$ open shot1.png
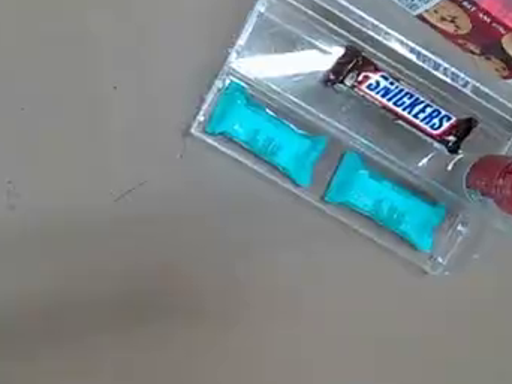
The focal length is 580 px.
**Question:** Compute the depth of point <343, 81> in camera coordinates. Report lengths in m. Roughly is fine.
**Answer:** About 0.54 m

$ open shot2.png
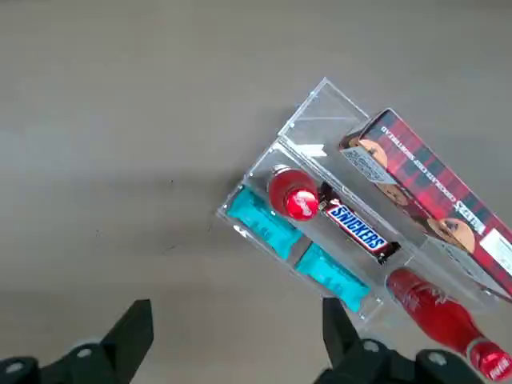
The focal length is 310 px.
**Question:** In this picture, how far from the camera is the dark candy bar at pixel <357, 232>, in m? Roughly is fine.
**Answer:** About 0.42 m

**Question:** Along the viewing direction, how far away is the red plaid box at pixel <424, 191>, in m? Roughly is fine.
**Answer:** About 0.28 m

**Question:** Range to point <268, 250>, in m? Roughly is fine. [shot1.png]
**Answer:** About 0.64 m

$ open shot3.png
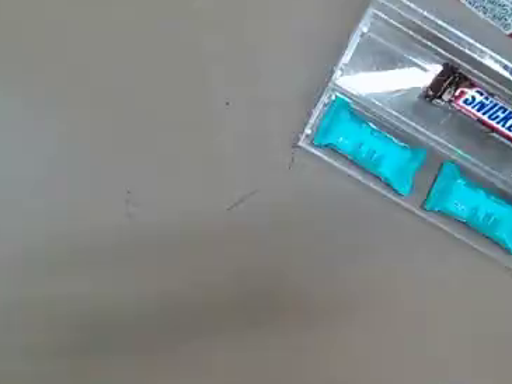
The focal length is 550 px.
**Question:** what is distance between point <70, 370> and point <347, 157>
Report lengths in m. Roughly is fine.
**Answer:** About 0.42 m

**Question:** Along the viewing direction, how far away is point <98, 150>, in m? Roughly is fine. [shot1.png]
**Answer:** About 0.62 m

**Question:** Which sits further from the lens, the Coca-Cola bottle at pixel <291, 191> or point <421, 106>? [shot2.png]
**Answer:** Point <421, 106>

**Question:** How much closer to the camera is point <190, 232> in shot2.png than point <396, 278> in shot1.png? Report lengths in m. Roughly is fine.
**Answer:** 0.14 m

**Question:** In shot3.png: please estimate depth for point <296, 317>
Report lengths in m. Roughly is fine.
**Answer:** About 0.64 m

